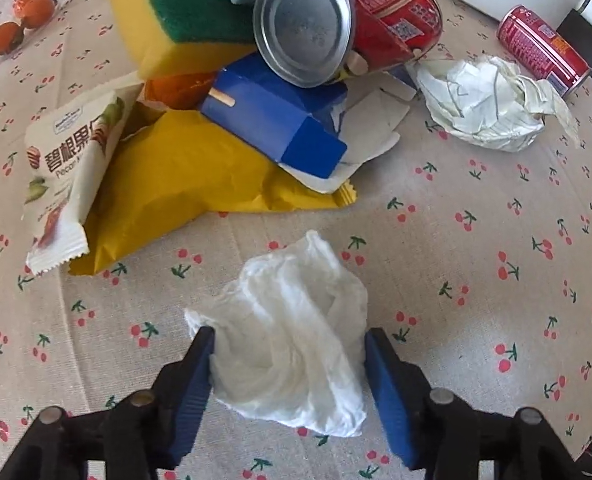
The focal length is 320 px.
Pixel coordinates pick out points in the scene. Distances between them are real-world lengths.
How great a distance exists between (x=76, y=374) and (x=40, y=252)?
5.7 centimetres

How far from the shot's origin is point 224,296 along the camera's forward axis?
120 millimetres

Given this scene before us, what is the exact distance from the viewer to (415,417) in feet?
0.22

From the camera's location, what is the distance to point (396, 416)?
2.96 inches

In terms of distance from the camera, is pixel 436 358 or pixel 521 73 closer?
pixel 436 358

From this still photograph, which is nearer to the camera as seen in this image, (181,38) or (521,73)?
(181,38)

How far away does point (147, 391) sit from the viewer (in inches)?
2.98

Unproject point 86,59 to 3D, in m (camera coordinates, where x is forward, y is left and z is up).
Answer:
(0.167, 0.147, 0.131)

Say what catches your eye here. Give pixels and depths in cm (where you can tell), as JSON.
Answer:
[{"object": "cherry-print tablecloth", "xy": [487, 238], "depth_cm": 13.5}, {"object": "red can", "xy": [335, 24], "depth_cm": 9.1}, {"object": "crumpled white tissue", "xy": [291, 338], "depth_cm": 11.0}, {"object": "sponge", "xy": [173, 9], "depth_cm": 9.2}, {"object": "snack packet", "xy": [68, 176]}, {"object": "yellow wrapper", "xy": [178, 186], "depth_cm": 11.3}]

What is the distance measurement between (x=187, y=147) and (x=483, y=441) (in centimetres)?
14.1

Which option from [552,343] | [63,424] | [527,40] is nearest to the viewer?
[63,424]

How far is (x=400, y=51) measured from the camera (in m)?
0.11

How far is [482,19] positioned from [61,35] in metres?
0.39

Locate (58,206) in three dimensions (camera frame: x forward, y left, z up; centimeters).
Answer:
(11.2, 10.2, 1.6)

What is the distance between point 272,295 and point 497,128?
0.13 m

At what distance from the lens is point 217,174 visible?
118 millimetres

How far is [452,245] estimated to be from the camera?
5.28 inches

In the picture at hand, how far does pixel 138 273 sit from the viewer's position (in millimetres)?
125
